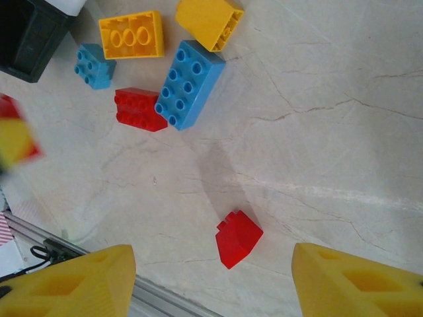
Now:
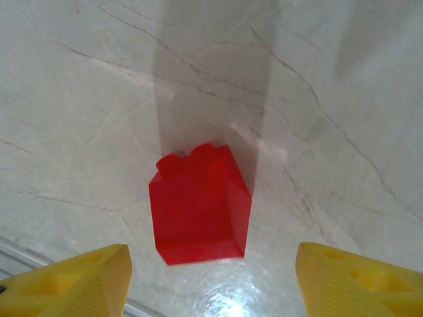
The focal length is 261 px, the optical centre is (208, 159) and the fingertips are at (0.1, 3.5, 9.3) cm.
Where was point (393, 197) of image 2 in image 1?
[316, 209]
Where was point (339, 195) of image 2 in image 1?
[294, 217]
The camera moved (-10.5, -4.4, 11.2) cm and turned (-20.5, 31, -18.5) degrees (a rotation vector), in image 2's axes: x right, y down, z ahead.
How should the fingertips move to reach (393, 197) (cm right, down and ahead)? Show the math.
Same point in image 1: (316, 209)
Lens distortion: small
Corrected for the turn = (316, 209) rotated by (20.5, -31, 18.5) degrees = (165, 121)
Shift in x = 165 − 393 = -228 px
Pixels from centre = 165 − 208 = -43 px
Depth = (focal length × move right − pixels from centre × move ahead) ÷ shift = (261 × (-10.5) − (-43) × 11.2) ÷ (-228) = (-2740.5 − (-481.6)) ÷ (-228) = -2258.9 ÷ (-228) = 9.9 cm
Right of the camera = (x − centre x) × depth ÷ focal length = (393 − 208) × 9.9 ÷ 261 = 7.0 cm
Down from the camera = (y − centre y) × depth ÷ focal length = (197 − 159) × 9.9 ÷ 261 = 1.4 cm
From the fingertips = (right, down, depth) − fingertips = (7.0, 1.4, 9.9) − (0.1, 3.5, 9.3) = (6.9, -2.1, 0.6) cm
If I closed now, would that point be between the fingertips? no
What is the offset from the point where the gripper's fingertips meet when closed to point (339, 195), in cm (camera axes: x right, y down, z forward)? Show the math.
Same point in image 1: (294, 217)
Lens distortion: small
Corrected for the turn = (294, 217) rotated by (20.5, -31, 18.5) degrees = (143, 122)
Shift in x = 143 − 339 = -196 px
Pixels from centre = 143 − 208 = -65 px
Depth = (focal length × move right − pixels from centre × move ahead) ÷ shift = (261 × (-10.5) − (-65) × 11.2) ÷ (-196) = (-2740.5 − (-728)) ÷ (-196) = -2012.5 ÷ (-196) = 10.3 cm
Right of the camera = (x − centre x) × depth ÷ focal length = (339 − 208) × 10.3 ÷ 261 = 5.2 cm
Down from the camera = (y − centre y) × depth ÷ focal length = (195 − 159) × 10.3 ÷ 261 = 1.4 cm
From the fingertips = (right, down, depth) − fingertips = (5.2, 1.4, 10.3) − (0.1, 3.5, 9.3) = (5.1, -2.1, 1.0) cm
If I closed now, would that point be between the fingertips? no
